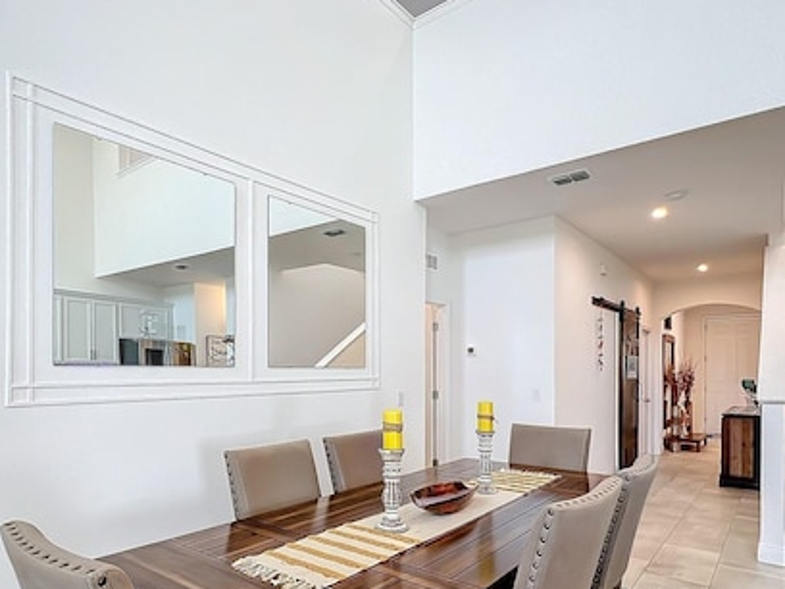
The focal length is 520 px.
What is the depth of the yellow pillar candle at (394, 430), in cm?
189.3
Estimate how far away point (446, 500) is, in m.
2.160
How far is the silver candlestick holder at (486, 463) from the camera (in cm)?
270.1
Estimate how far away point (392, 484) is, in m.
1.936
